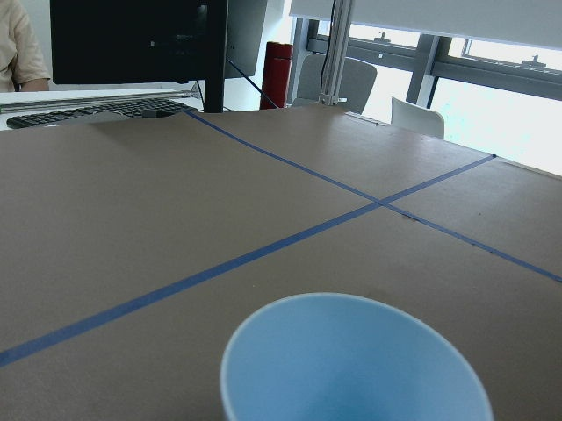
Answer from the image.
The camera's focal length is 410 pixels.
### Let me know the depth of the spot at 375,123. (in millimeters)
about 860 mm

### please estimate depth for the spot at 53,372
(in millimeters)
about 207 mm

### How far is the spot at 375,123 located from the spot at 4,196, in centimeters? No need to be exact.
about 69 cm

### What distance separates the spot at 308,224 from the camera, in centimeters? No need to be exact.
about 39 cm

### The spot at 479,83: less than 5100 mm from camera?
yes

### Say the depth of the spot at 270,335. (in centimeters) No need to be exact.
about 15 cm

